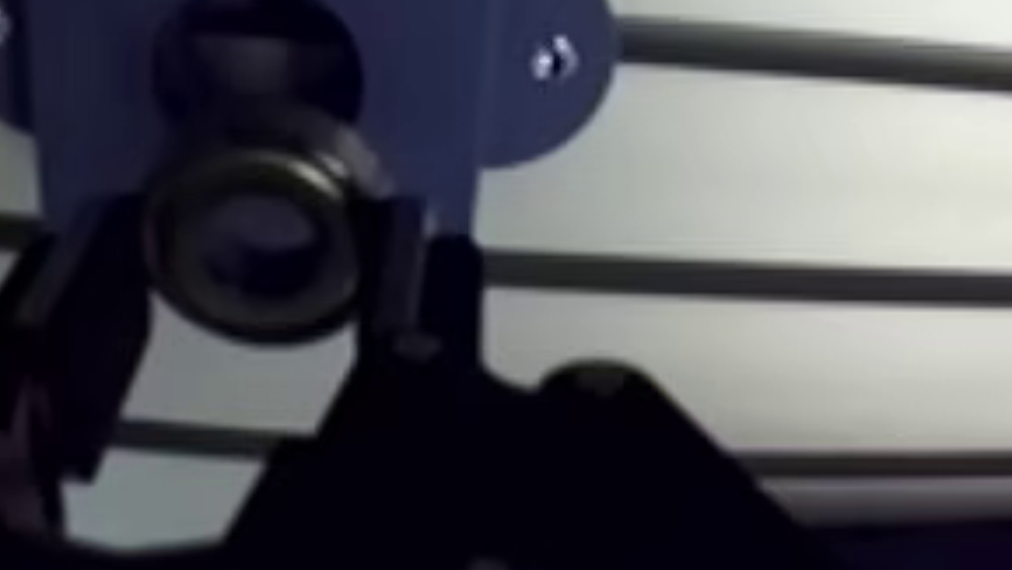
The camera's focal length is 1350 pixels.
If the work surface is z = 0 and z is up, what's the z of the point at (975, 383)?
0.0 cm
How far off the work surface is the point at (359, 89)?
2.7 cm
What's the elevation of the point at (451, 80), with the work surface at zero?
2.5 cm
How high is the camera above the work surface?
21.6 cm
